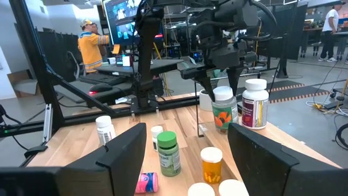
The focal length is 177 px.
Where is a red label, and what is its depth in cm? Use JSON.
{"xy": [254, 106], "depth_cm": 45.5}
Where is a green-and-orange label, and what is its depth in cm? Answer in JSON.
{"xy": [223, 115], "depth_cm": 44.7}
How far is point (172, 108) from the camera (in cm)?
80.3
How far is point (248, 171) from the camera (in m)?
0.084
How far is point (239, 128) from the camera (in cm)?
9.5
